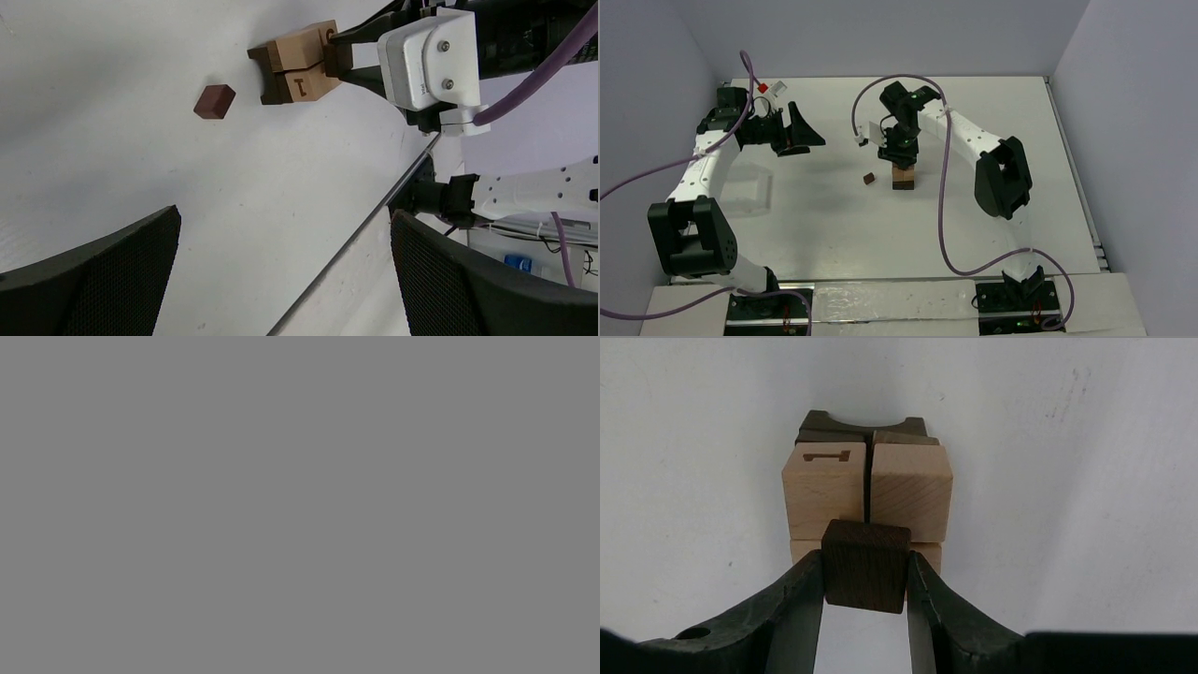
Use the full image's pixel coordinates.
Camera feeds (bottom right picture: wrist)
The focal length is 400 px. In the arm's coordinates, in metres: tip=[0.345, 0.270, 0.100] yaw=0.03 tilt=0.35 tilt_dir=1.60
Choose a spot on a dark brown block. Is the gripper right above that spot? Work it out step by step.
Dark brown block: at (867, 566)
Spot straight below the gripper: (865, 558)
Error right in the image: about 0.001 m
Error up in the image: about 0.004 m
Image right, in the arm's axes = (cos(yaw), sin(yaw)) = (cos(0.03), sin(0.03)) = (1.000, 0.030)
Image up, in the arm's axes = (-sin(yaw), cos(yaw)) = (-0.030, 1.000)
Move = error right * image right + error up * image up = 0.001 * (1.000, 0.030) + 0.004 * (-0.030, 1.000) = (0.001, 0.004) m
Goal = tip + move = (0.345, 0.270) + (0.001, 0.004) = (0.346, 0.274) m
Distance to move = sqrt(0.001^2 + 0.004^2) = 0.004 m
Lined up (within 0.02 m)? 0.004 < 0.02, so yes
